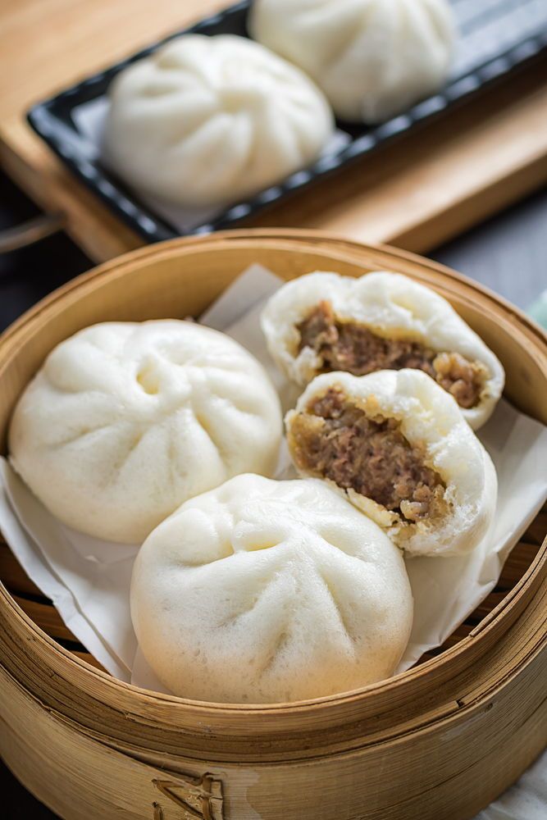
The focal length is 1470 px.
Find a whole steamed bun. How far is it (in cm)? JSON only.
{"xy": [269, 595], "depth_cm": 47.5}
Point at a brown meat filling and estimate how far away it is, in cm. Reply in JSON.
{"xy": [385, 354], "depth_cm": 55.3}
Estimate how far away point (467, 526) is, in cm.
49.1
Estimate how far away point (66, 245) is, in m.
0.74
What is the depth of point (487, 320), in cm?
55.4
